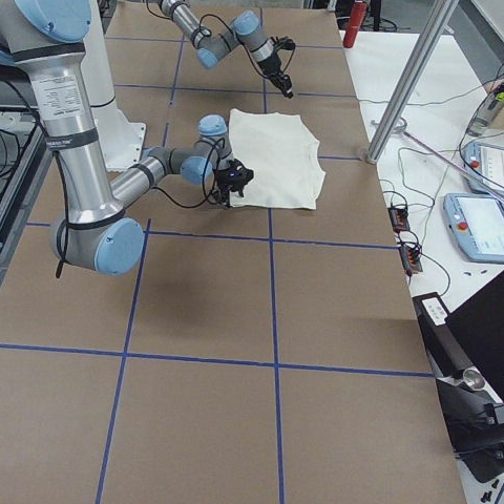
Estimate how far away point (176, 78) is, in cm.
177.1
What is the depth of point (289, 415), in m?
0.939
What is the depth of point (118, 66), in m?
1.809
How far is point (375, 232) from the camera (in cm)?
126.1
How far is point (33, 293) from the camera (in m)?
1.129
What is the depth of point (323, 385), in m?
0.980
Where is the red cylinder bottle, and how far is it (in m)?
(357, 17), 1.985 m
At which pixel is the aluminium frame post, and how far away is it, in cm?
(438, 19), 101.7 cm
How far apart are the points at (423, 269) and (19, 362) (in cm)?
127.4
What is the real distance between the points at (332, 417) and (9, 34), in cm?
101.5
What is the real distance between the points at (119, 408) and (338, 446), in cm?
52.7
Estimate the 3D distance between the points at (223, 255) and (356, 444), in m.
0.605
